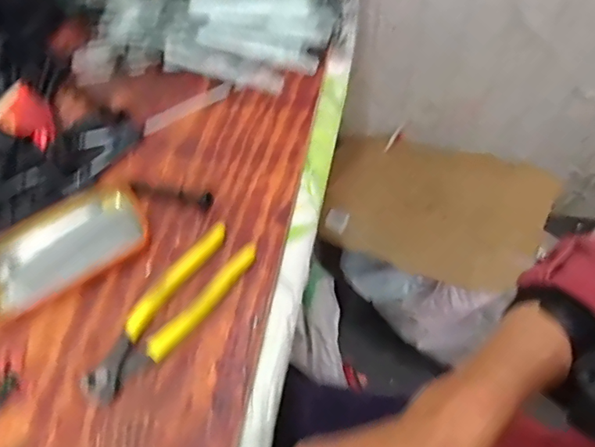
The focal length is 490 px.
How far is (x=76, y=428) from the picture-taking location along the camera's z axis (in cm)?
37.5

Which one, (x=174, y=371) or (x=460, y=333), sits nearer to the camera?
(x=174, y=371)

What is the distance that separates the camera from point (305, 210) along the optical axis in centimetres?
48.1

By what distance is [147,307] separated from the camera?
0.415 m

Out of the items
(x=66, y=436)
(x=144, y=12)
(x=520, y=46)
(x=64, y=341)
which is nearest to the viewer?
(x=66, y=436)

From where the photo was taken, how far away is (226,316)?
0.419 metres

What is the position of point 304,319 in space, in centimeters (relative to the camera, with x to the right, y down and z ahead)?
(1.4, 18.3, 94.8)

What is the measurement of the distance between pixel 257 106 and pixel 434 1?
467 mm

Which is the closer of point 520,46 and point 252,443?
point 252,443

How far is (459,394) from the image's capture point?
0.265 metres

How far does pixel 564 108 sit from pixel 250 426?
0.958 metres

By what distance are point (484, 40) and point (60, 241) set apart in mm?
779

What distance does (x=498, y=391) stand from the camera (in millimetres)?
267

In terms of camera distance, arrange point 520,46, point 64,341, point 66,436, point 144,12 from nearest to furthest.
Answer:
point 66,436, point 64,341, point 144,12, point 520,46

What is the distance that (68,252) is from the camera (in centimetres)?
44.9

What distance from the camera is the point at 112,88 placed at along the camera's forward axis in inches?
22.15

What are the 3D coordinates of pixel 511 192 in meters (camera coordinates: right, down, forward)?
(0.386, -0.055, 0.876)

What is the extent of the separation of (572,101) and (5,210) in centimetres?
103.3

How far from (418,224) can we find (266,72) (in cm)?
49.8

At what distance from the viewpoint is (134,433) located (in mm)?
374

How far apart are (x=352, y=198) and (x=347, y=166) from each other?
0.067 meters

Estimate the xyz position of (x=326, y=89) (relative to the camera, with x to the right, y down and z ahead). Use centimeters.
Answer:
(3.3, -15.5, 55.8)

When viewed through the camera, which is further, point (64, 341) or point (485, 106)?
point (485, 106)
